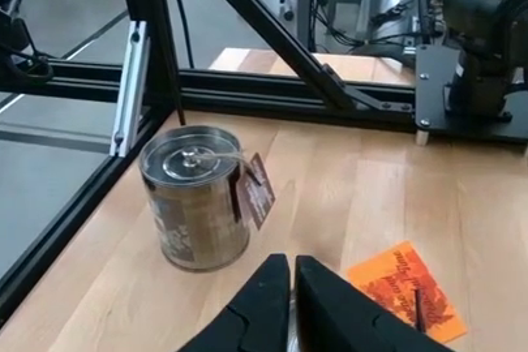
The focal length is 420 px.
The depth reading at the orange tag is 0.203 meters.
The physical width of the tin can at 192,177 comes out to 0.062 meters.
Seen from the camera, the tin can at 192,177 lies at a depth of 0.291 meters.
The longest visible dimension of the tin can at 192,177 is 0.113 meters.
